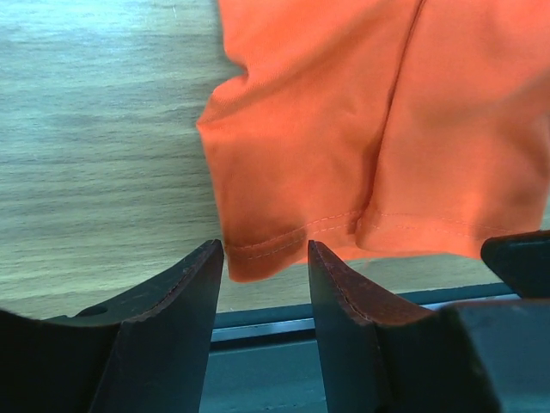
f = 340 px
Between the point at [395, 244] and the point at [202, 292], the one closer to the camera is the point at [202, 292].
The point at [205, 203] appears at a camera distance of 15.2 centimetres.
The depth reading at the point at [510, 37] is 12.6 centimetres.
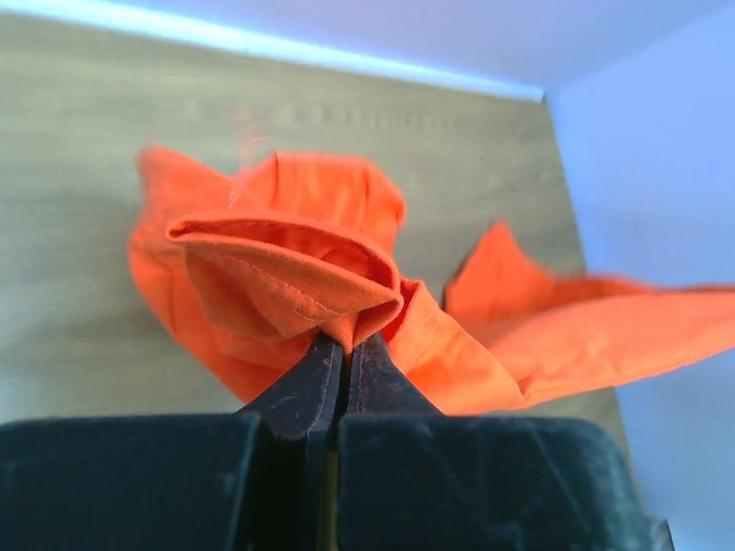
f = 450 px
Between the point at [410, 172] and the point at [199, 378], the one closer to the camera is the point at [199, 378].
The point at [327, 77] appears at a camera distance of 46.3 centimetres.
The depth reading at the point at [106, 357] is 31.1 centimetres.
